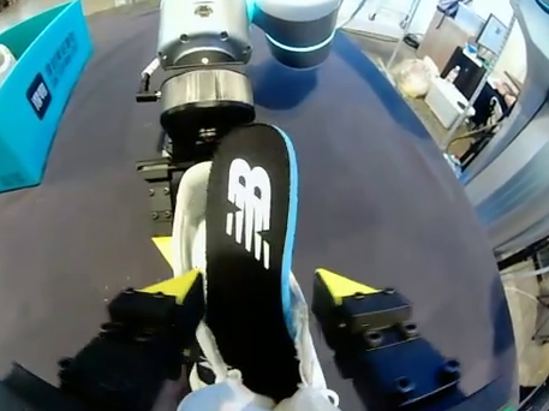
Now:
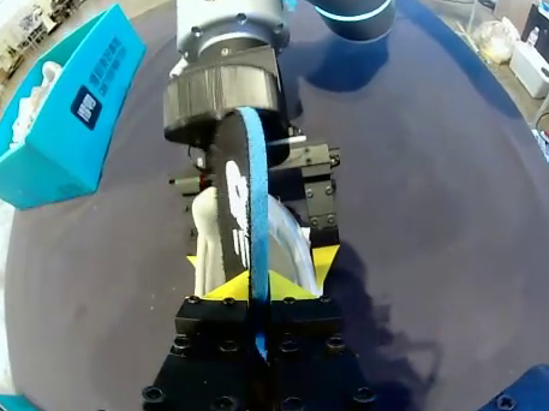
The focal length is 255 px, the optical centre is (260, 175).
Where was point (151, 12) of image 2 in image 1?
[99, 15]
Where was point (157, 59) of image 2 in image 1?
[105, 61]
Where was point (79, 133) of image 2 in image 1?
[30, 121]
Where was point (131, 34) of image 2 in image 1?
[84, 32]
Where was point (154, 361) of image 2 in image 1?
hidden
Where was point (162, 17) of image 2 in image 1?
[111, 22]
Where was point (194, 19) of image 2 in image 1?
[181, 29]
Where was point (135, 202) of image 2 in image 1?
[83, 195]
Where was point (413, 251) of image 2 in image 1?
[343, 236]
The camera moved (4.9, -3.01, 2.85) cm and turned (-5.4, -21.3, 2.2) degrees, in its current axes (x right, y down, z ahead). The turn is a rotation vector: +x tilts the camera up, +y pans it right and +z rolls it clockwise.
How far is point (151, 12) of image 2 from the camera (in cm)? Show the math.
Same point in image 1: (99, 15)
Lens distortion: too large to triangulate
Estimated depth ≈ 63.0 cm
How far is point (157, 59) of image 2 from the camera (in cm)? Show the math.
Same point in image 1: (105, 61)
Lens distortion: too large to triangulate
Estimated depth ≈ 44.5 cm
